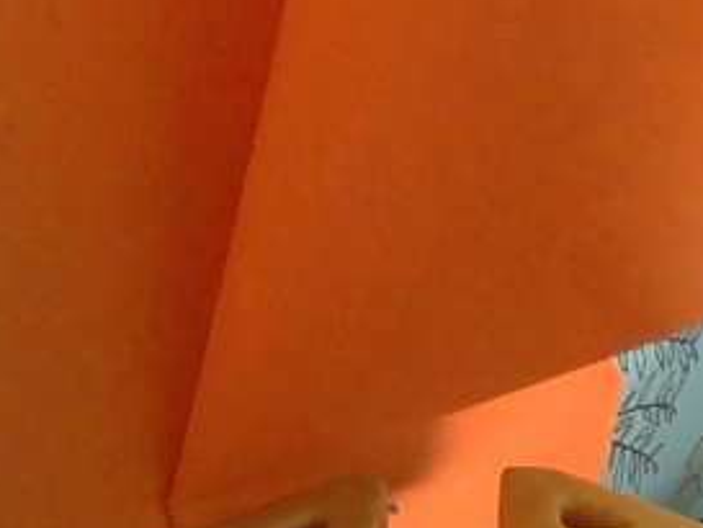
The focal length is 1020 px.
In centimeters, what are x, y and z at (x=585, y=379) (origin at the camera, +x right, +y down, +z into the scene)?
(2.6, 1.3, 11.4)

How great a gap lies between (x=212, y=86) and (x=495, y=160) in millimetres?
22

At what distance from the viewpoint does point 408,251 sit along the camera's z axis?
0.08 m

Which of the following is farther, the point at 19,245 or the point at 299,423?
the point at 299,423

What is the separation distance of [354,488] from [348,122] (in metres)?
0.03

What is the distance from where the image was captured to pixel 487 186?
77 millimetres

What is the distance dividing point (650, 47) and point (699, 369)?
8.7 cm

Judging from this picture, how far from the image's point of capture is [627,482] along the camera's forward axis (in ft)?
0.47

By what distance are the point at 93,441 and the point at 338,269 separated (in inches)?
0.82

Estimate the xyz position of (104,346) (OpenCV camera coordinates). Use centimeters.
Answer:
(-1.6, 0.5, 6.9)

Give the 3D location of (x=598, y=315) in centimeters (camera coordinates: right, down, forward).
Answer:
(2.0, 0.4, 8.2)

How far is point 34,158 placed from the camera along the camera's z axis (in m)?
0.06

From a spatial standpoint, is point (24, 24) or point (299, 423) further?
point (299, 423)

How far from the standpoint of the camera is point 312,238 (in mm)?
75

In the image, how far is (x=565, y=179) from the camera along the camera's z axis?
76 millimetres

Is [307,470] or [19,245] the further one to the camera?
[307,470]

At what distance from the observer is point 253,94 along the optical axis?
0.227 feet

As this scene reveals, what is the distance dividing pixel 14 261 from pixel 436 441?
0.05 m

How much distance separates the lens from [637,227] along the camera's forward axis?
3.05 inches

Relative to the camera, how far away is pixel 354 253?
77mm
